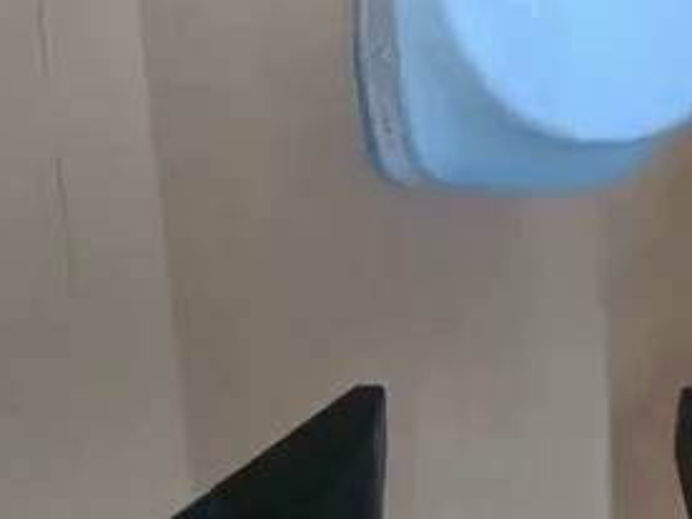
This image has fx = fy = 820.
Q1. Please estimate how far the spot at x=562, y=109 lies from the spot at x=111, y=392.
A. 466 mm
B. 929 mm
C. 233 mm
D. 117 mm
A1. D

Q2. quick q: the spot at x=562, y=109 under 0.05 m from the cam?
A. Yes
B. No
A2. B

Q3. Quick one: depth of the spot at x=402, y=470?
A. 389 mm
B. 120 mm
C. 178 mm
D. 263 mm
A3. C

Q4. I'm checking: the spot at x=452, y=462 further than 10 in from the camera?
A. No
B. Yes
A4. A

